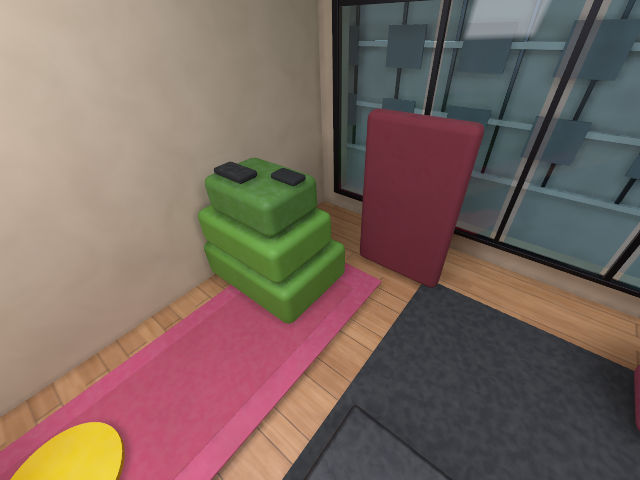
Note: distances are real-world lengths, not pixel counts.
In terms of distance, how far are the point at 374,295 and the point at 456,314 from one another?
0.606 metres

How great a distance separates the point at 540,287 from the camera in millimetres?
2303

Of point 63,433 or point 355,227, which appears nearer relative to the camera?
point 63,433

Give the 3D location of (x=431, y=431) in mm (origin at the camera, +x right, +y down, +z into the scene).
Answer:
(594, 1020, 1535)

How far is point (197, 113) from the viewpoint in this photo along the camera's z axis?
1935 mm

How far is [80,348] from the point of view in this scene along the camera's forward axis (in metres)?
1.898

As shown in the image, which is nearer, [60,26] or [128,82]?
[60,26]

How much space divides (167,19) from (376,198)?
1683 mm

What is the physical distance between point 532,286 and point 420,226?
111.8cm

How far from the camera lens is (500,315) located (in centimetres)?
209.5

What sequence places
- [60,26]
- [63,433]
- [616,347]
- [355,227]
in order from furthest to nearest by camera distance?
[355,227], [616,347], [63,433], [60,26]

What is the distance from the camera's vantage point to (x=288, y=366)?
1.819 meters

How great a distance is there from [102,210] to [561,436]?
2.815m

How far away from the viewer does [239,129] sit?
2.231m

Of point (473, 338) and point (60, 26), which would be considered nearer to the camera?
point (60, 26)

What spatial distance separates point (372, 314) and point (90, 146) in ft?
6.688

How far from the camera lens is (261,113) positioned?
2335 millimetres

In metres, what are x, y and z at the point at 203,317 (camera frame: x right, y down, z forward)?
(-0.867, 0.577, 2.146)

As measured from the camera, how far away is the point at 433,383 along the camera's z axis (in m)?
1.732

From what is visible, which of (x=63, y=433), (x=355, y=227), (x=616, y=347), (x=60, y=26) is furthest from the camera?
(x=355, y=227)

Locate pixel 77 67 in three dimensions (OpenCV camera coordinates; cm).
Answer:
(-118.0, -84.0, 140.3)

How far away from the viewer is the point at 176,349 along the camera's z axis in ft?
6.364

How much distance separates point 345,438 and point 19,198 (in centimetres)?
196.8
